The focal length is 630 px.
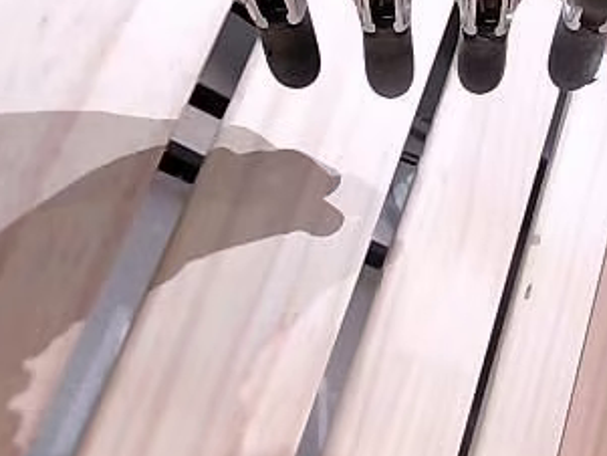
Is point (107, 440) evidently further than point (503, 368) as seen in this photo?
No

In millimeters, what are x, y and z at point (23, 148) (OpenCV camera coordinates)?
(-61, -18, 159)

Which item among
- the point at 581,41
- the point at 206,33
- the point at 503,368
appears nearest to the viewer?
the point at 581,41

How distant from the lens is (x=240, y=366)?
19.3 cm

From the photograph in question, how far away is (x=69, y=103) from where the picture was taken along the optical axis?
0.164 metres

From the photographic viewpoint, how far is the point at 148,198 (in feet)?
0.577

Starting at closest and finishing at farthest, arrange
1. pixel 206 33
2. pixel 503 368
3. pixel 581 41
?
pixel 581 41 → pixel 206 33 → pixel 503 368

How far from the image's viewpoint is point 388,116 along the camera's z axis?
21.8 centimetres

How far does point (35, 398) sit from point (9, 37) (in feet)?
0.270

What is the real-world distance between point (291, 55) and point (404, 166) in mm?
88

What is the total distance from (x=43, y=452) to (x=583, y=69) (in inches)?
6.26

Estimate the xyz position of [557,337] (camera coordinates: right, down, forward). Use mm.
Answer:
(113, 50, 268)

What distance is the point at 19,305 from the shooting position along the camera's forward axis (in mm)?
161

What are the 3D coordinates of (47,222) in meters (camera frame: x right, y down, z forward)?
(-0.058, -0.001, 0.163)

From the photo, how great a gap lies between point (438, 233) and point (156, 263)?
0.341ft

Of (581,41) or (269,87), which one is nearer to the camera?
(581,41)

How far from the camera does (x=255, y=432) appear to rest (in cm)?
19.6

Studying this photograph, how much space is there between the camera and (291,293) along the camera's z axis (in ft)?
0.661

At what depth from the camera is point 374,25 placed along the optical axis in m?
0.147

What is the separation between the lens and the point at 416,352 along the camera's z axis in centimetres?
23.1

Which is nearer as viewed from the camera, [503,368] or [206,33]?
[206,33]

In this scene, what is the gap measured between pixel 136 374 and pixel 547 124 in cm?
18.8

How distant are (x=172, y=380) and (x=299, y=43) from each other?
96 millimetres
